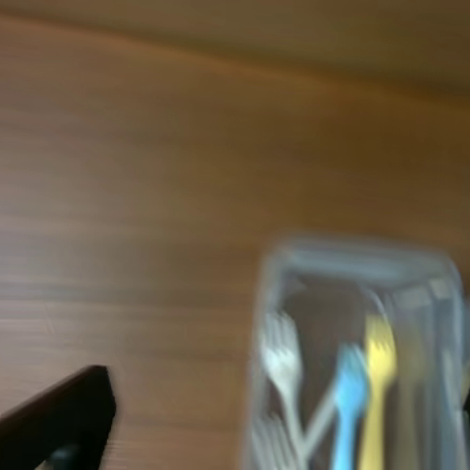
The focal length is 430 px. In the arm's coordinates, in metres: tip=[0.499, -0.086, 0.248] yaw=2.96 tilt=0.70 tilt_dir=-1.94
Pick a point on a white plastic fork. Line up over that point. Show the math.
White plastic fork: at (277, 340)
Where the gripper would land: (242, 347)
Offset right in the picture ≈ 0.028 m
Offset up in the picture ≈ 0.006 m
Picture right, in the arm's axes = (cos(yaw), sin(yaw)) = (cos(2.96), sin(2.96)) = (-0.984, 0.181)
Picture up, in the arm's axes = (-sin(yaw), cos(yaw)) = (-0.181, -0.984)
Move = offset right × picture right + offset up × picture up = 0.028 × (-0.984, 0.181) + 0.006 × (-0.181, -0.984) = (-0.029, -0.001) m
Goal = tip + move = (0.499, -0.086) + (-0.029, -0.001) = (0.470, -0.087) m
Length of the move = √((-0.029)² + (-0.001)²) = 0.029 m
Already lined up (within 0.02 m)? 0.029 ≥ 0.02, so no
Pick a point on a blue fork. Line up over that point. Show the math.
Blue fork: at (353, 385)
Where the gripper would land: (242, 347)
Offset right in the picture ≈ 0.093 m
Offset up in the picture ≈ -0.030 m
Picture right, in the arm's axes = (cos(yaw), sin(yaw)) = (cos(2.96), sin(2.96)) = (-0.984, 0.181)
Picture up, in the arm's axes = (-sin(yaw), cos(yaw)) = (-0.181, -0.984)
Move = offset right × picture right + offset up × picture up = 0.093 × (-0.984, 0.181) + (-0.030) × (-0.181, -0.984) = (-0.086, 0.046) m
Goal = tip + move = (0.499, -0.086) + (-0.086, 0.046) = (0.413, -0.040) m
Length of the move = √((-0.086)² + 0.046²) = 0.098 m
Already lined up (within 0.02 m)? 0.098 ≥ 0.02, so no
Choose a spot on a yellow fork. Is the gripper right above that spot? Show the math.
Yellow fork: at (379, 332)
Where the gripper would land: (242, 347)
Offset right in the picture ≈ 0.117 m
Offset up in the picture ≈ 0.013 m
Picture right, in the arm's axes = (cos(yaw), sin(yaw)) = (cos(2.96), sin(2.96)) = (-0.984, 0.181)
Picture up, in the arm's axes = (-sin(yaw), cos(yaw)) = (-0.181, -0.984)
Move = offset right × picture right + offset up × picture up = 0.117 × (-0.984, 0.181) + 0.013 × (-0.181, -0.984) = (-0.117, 0.008) m
Goal = tip + move = (0.499, -0.086) + (-0.117, 0.008) = (0.382, -0.078) m
Length of the move = √((-0.117)² + 0.008²) = 0.117 m
Lined up (within 0.02 m)? 0.117 ≥ 0.02, so no
